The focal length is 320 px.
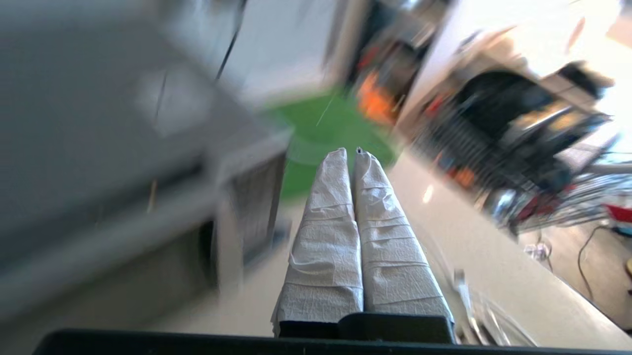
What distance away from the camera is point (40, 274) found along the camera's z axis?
23.8 centimetres

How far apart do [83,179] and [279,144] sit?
0.185m

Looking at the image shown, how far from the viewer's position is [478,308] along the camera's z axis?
1.919ft

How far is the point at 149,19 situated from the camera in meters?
0.432

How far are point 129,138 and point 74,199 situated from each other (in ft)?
0.252

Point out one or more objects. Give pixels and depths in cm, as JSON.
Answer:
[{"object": "blurred microwave", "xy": [99, 148], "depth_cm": 30.4}]

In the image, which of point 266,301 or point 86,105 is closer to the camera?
point 86,105

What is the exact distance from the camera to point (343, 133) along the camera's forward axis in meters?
0.728

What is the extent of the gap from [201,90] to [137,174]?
0.131 metres

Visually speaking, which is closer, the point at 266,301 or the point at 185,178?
the point at 185,178

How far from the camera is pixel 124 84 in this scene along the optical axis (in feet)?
1.170

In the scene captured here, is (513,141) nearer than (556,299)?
No

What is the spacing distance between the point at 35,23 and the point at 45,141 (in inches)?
7.72

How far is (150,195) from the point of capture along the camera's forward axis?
11.37 inches

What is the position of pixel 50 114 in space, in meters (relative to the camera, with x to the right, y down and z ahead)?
(-0.270, -0.066, 0.316)

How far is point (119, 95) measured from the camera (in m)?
0.346

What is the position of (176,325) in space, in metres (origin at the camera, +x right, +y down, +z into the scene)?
(-0.208, 0.216, 0.465)

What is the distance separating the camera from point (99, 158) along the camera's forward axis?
0.298 metres
